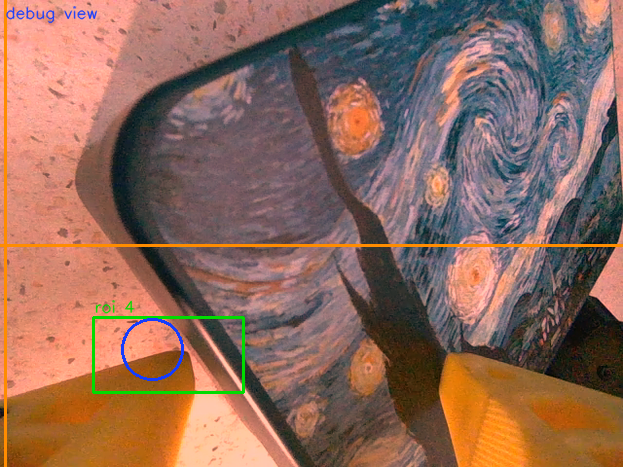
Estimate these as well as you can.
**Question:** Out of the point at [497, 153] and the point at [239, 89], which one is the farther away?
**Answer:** the point at [497, 153]

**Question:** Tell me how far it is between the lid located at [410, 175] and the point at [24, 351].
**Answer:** 4.3 inches

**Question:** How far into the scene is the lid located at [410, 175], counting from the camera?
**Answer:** 2.9 inches

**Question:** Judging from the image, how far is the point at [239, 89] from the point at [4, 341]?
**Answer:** 3.9 inches

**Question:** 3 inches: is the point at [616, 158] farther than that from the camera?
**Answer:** yes

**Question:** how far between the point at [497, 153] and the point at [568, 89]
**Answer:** 1.8 inches

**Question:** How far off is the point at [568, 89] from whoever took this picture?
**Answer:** 4.5 inches

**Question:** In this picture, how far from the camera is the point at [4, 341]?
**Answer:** 3.9 inches

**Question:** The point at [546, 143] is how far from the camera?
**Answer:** 4.3 inches

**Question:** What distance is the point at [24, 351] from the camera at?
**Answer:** 4.0 inches

